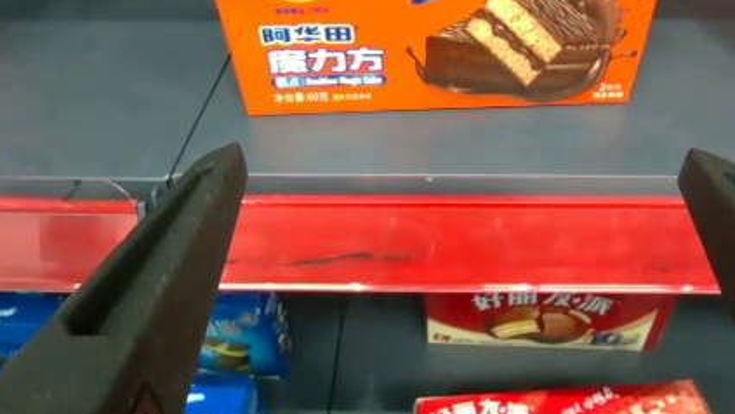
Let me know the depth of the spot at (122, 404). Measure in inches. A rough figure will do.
Depth: 3 in.
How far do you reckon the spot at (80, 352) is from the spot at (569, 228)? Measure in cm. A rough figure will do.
Roughly 19 cm.
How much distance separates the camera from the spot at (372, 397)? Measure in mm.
It's about 608 mm away.
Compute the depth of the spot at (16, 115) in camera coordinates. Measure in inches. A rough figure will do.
Looks like 11 in.
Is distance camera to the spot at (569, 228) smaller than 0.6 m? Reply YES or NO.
YES.
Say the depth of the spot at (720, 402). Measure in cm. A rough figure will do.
56 cm from the camera.
